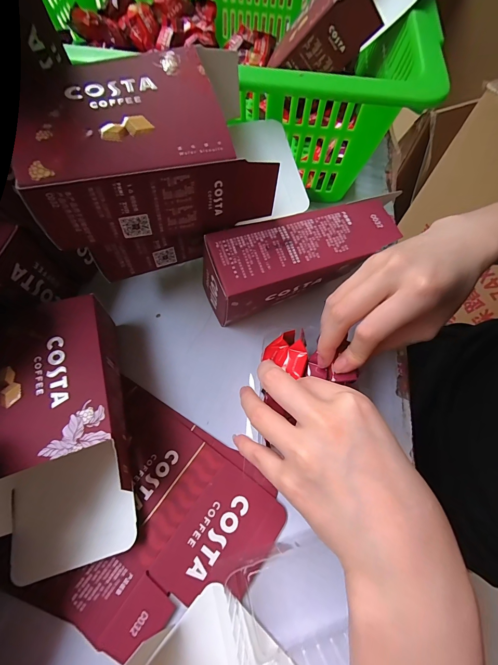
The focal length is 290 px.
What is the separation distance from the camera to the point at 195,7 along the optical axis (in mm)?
437

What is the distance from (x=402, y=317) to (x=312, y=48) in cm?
34.2

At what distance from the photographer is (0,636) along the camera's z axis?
0.205 meters

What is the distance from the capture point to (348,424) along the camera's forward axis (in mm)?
145

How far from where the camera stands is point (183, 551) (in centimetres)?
21.4

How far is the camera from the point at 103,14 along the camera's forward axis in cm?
45.1

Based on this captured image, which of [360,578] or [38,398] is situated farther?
[38,398]

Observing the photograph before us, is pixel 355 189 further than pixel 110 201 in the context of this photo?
Yes

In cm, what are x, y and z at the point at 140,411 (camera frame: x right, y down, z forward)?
(-9.4, 6.8, 25.3)

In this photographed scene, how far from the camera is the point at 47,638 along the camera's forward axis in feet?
0.699

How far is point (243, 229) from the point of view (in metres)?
0.217

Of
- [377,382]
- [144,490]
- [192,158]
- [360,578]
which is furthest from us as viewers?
[377,382]

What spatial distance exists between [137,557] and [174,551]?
0.087 feet

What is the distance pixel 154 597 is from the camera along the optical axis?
205 millimetres

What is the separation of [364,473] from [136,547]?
7.12 inches

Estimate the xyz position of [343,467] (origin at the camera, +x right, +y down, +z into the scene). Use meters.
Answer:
(0.044, 0.063, 0.138)

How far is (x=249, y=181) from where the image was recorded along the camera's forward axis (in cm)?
19.4

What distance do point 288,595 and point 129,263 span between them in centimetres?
27.5

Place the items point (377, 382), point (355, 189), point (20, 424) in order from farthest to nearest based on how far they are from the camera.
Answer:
1. point (355, 189)
2. point (377, 382)
3. point (20, 424)

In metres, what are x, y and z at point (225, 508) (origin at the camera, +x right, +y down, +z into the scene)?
(-0.018, 0.135, 0.226)

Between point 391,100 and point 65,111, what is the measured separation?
0.221 metres

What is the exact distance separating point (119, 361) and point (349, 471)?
8.63 inches

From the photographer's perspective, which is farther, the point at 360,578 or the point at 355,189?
the point at 355,189
